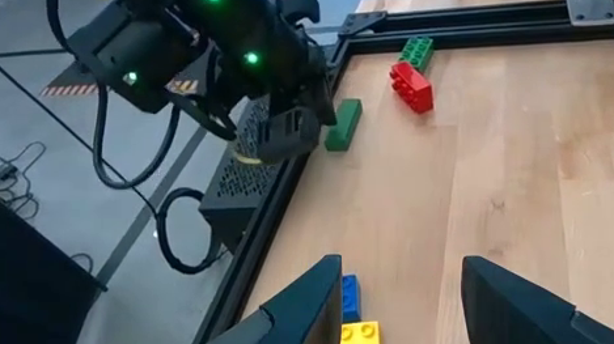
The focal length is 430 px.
<question>How far forward along the gripper's pointing direction does the green block located at column 341, row 135 sit relative to the gripper's fingertips? (Unit: millimetres) A rough figure will do. Leave out the unit.</question>
<answer>360</answer>
<question>which way to nudge the arm for the green block located at column 341, row 135, left or right</question>
<answer>left</answer>
<question>Report the distance the red block located at column 413, row 89 lies ahead of the fingertips along the gripper's heading. (Unit: millimetres) A rough figure will do. Leave out the unit.</question>
<answer>382</answer>
<question>Give the lateral move that would center the gripper on the red block located at column 413, row 89. (Unit: millimetres) A rough figure will do. Leave out the unit. Use signs: + is right.</question>
<answer>+40</answer>
